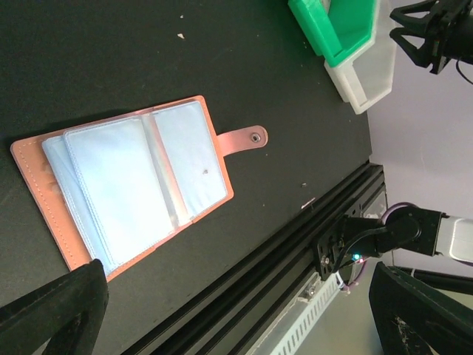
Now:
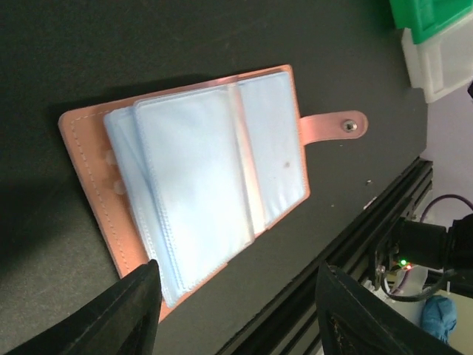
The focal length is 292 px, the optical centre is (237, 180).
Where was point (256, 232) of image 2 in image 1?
[180, 225]
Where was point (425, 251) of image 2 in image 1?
[364, 242]
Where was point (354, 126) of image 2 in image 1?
[258, 137]
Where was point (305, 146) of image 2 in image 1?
[225, 157]
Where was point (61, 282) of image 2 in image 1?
[16, 257]
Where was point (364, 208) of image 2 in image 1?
[302, 207]
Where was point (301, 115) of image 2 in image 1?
[217, 133]
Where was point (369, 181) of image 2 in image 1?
[304, 184]
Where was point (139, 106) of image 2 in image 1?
[67, 134]
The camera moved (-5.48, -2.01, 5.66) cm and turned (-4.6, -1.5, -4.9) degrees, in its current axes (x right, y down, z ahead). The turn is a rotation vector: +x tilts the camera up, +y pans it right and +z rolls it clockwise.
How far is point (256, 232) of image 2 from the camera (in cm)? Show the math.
Match in image 1: (180, 225)
Lens distortion: small
Corrected for the turn = (180, 225) rotated by (4.6, 1.5, 4.9) degrees = (186, 196)
Disparity in x = 186 − 256 = -70 px
Pixels from centre = 186 − 237 = -51 px
Depth = (focal length × move right − pixels from centre × move ahead) ÷ disparity = (292 × (-5.48) − (-51) × 5.66) ÷ (-70) = (-1600.16 − (-288.66)) ÷ (-70) = -1311.5 ÷ (-70) = 18.7 cm
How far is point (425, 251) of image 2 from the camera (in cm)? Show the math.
Match in image 1: (364, 242)
Lens distortion: small
Corrected for the turn = (364, 242) rotated by (4.6, 1.5, 4.9) degrees = (366, 229)
Disparity in x = 366 − 425 = -59 px
Pixels from centre = 366 − 237 = 129 px
Depth = (focal length × move right − pixels from centre × move ahead) ÷ disparity = (292 × (-5.48) − 129 × 5.66) ÷ (-59) = (-1600.16 − 730.14) ÷ (-59) = -2330.3 ÷ (-59) = 39.5 cm
